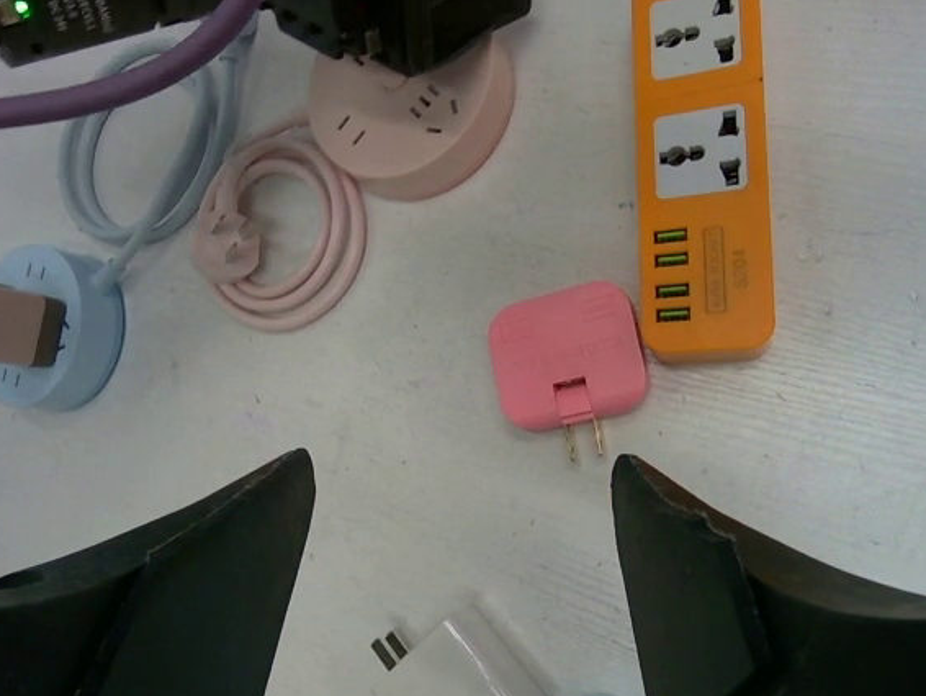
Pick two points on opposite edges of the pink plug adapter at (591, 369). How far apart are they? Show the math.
True size: about 6.4 cm
Endpoints: (497, 389), (643, 358)
Size in the image = sqrt((643 - 497)^2 + (389 - 358)^2) = 149 px
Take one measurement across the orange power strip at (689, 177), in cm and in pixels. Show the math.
True size: about 4.8 cm
Endpoints: (639, 179), (768, 176)
Size in the image = sqrt((768 - 639)^2 + (179 - 176)^2) = 129 px
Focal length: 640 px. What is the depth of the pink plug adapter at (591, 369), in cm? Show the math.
Depth = focal length * true size / size in the image = 640 * 6.4 / 149 = 27.5 cm
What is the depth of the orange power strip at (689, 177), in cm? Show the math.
Depth = focal length * true size / size in the image = 640 * 4.8 / 129 = 23.8 cm
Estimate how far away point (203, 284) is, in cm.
37.3
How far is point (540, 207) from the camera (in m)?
0.302
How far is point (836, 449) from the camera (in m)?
0.250
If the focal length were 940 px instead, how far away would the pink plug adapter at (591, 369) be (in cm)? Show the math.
Depth = focal length * true size / size in the image = 940 * 6.4 / 149 = 40.4 cm
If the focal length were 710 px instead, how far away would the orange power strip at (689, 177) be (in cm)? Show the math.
Depth = focal length * true size / size in the image = 710 * 4.8 / 129 = 26.4 cm
